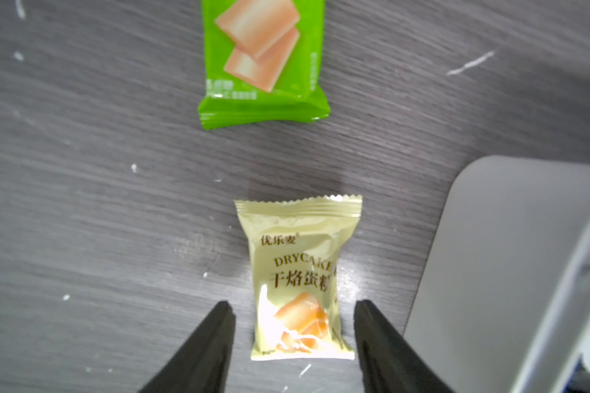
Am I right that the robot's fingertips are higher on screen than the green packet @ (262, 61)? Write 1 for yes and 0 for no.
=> 0
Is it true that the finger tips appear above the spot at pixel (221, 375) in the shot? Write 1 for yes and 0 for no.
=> 1
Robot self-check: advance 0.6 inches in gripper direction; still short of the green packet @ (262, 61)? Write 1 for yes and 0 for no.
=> 1
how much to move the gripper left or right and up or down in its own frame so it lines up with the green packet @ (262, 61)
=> 0.4 inches to the left, 3.6 inches up
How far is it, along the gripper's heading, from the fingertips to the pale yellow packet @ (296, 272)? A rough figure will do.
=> 1 centimetre
